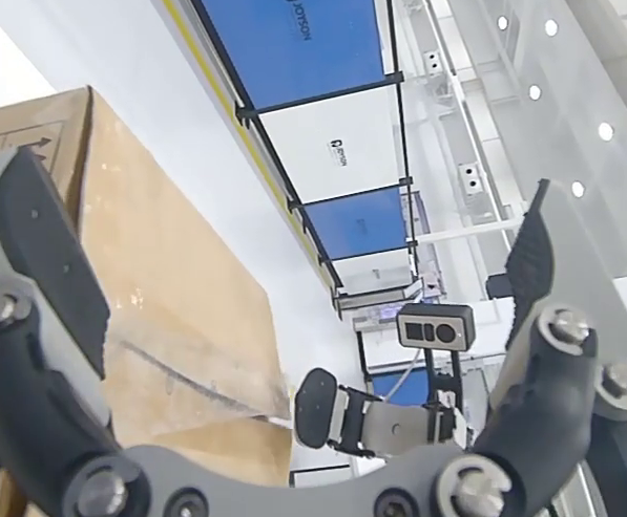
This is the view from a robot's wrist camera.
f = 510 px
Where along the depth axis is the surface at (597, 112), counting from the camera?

About 6367 mm from the camera.

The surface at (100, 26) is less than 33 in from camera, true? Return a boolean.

False

